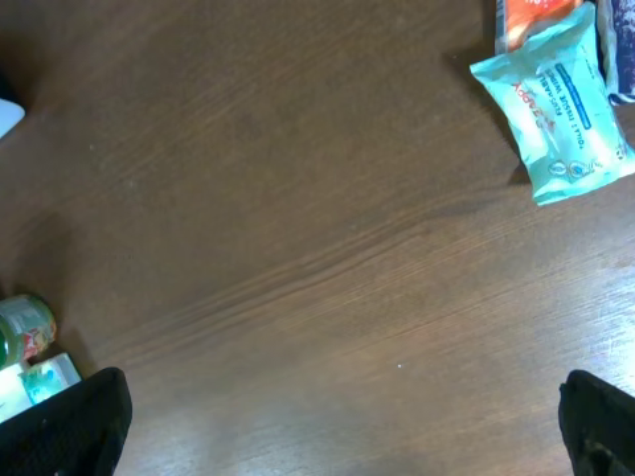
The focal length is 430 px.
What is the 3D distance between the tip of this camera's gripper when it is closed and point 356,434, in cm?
35.3

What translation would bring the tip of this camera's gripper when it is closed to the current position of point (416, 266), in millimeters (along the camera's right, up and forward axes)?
(81, 10, 274)

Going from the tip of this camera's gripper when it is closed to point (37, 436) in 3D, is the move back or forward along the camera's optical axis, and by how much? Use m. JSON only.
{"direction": "back", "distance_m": 0.024}

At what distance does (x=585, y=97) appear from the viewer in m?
0.272

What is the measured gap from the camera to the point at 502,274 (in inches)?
13.80

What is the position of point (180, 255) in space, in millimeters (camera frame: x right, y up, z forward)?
(-133, -17, 428)

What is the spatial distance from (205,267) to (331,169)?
15.7 centimetres

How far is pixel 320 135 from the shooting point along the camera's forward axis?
37.2 centimetres

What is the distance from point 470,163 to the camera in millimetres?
343

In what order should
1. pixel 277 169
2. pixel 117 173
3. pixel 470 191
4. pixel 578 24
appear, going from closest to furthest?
pixel 578 24 → pixel 470 191 → pixel 277 169 → pixel 117 173

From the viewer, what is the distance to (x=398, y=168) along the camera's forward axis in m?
0.358

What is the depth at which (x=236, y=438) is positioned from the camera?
0.448 metres

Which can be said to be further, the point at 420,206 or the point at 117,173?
the point at 117,173

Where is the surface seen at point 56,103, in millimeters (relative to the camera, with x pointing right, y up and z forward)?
(-258, 133, 436)

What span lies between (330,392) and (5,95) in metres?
0.424

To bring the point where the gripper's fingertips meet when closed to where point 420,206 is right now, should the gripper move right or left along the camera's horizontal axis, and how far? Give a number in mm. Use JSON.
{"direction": "right", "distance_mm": 82}

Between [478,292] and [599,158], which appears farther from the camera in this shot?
[478,292]

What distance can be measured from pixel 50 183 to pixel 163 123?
0.481 ft

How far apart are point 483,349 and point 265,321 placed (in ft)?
0.660

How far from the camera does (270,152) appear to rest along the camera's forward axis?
0.386 metres

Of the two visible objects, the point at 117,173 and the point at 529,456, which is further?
the point at 117,173

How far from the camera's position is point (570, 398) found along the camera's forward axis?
0.288 ft

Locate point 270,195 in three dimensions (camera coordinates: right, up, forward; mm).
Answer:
(-42, 39, 393)

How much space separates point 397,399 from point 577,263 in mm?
196

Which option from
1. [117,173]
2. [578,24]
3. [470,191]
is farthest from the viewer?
[117,173]

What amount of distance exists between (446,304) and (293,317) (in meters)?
0.142

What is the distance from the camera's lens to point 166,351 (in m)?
0.452
